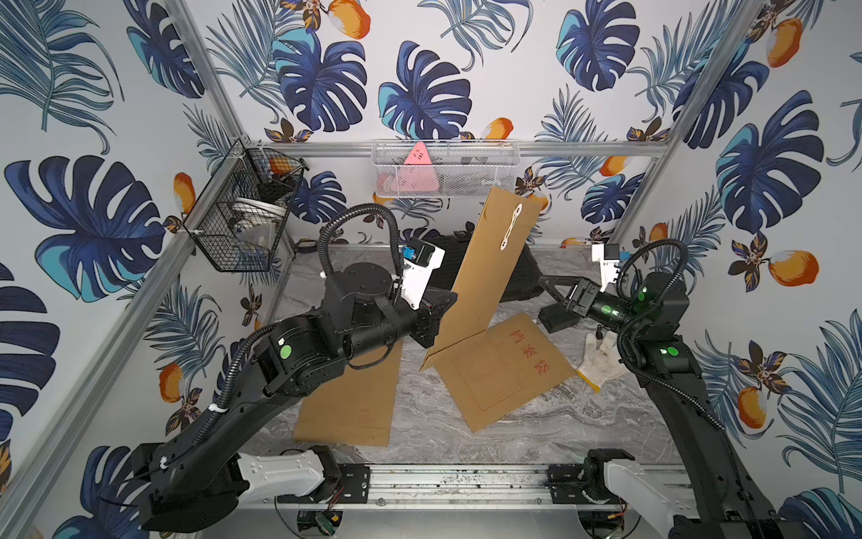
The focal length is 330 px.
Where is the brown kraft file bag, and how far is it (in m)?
(360, 413), 0.861 m
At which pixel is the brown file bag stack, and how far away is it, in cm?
(487, 375), 93.0 cm
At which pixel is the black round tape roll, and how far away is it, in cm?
(304, 245), 123.1 cm
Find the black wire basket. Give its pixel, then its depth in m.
(262, 185), 0.993 m
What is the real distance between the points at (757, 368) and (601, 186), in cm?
64.0
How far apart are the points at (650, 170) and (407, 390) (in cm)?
96.2
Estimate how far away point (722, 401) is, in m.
0.778
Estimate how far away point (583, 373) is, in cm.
92.4
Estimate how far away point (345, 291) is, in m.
0.358
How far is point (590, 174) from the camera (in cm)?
104.4
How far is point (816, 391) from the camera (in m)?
0.577
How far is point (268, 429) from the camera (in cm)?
84.1
